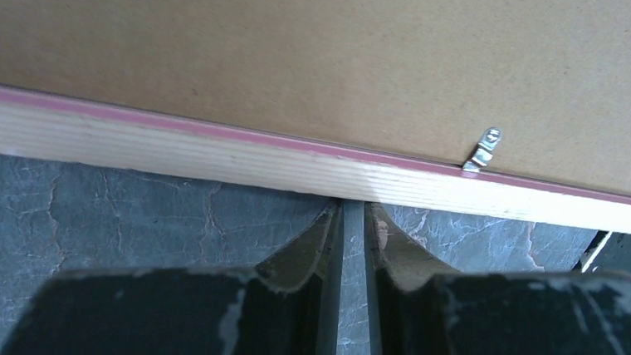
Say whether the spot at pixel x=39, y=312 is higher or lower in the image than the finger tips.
lower

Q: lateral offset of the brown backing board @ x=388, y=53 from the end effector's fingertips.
right by 1.4 centimeters

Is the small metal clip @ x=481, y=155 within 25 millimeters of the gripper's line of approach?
no

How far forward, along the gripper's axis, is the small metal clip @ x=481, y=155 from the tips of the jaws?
1.8 centimeters

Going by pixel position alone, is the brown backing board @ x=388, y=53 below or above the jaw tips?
above

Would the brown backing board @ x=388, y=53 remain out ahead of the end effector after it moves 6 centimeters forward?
no

